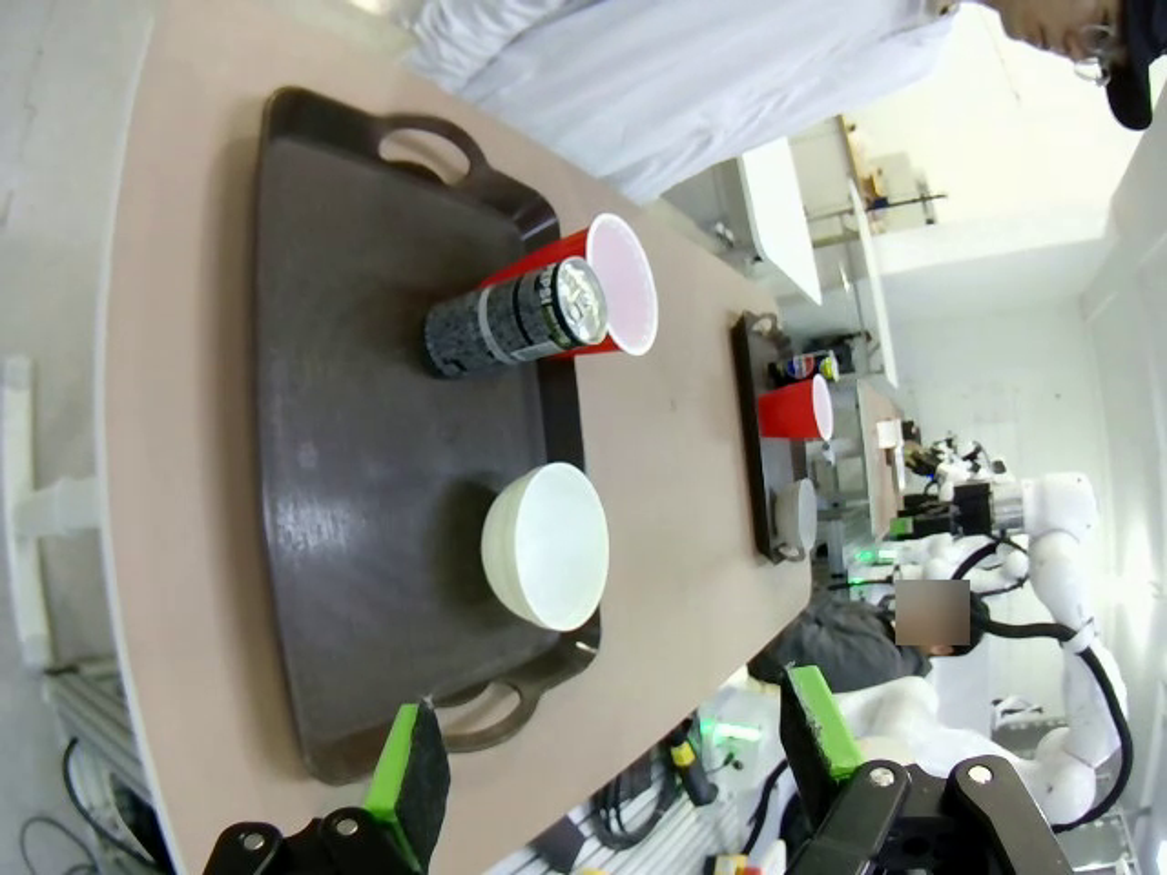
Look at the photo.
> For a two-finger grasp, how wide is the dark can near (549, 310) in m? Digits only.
0.049
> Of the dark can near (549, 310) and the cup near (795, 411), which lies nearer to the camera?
dark can
